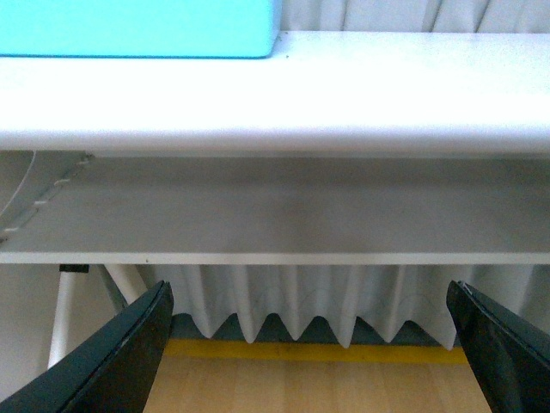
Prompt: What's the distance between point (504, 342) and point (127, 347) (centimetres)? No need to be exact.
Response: 8 cm

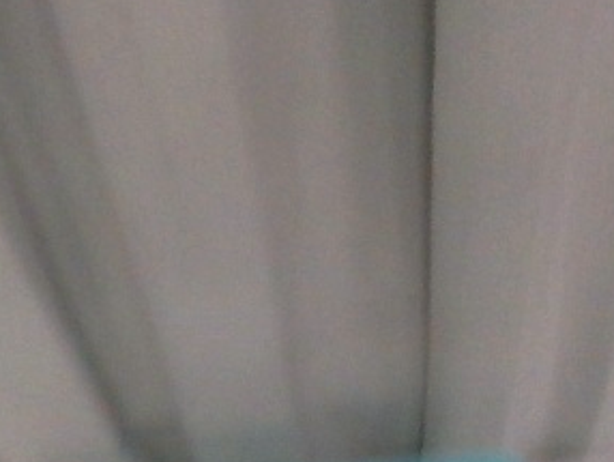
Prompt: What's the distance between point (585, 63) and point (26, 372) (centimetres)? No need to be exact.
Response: 27 cm

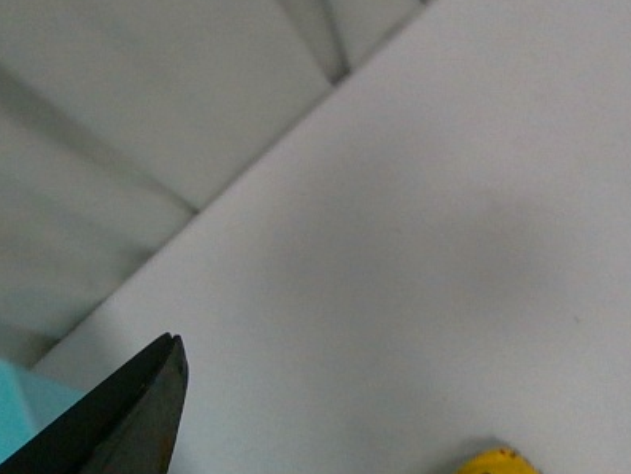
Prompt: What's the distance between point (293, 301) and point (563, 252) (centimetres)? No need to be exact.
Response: 17 cm

